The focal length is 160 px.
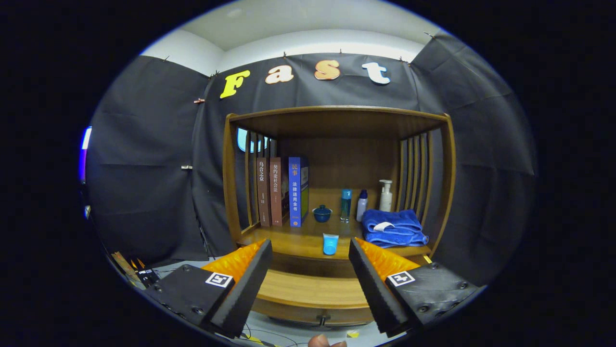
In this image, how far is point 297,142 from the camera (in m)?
0.666

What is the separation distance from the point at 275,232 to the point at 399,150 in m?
0.598

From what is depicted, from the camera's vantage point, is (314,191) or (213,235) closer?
(314,191)

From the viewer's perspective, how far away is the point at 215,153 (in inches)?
42.40

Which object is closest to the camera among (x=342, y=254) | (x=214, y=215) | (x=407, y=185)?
(x=342, y=254)

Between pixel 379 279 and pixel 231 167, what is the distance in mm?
390

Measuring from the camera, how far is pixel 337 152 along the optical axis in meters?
0.638

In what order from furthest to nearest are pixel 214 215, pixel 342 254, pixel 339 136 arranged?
pixel 214 215 → pixel 339 136 → pixel 342 254

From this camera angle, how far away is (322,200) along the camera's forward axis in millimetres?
660

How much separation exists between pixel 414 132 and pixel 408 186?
8.63 inches

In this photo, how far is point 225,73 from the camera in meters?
1.117

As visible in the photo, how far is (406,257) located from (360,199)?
0.302 metres

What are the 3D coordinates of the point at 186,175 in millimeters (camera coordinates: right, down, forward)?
(-1036, -40, 1011)

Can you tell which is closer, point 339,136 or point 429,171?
point 429,171

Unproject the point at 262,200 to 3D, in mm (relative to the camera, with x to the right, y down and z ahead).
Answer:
(-162, 77, 497)

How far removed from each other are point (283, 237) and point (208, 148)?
3.690 feet

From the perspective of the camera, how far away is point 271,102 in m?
1.027

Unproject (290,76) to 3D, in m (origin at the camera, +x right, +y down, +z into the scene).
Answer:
(-0.171, -0.969, 1.026)

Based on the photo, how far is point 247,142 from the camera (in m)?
0.435

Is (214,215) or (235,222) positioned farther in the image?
(214,215)

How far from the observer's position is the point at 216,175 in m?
1.090

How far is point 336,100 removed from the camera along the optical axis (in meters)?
0.962

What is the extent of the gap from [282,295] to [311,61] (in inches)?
67.13
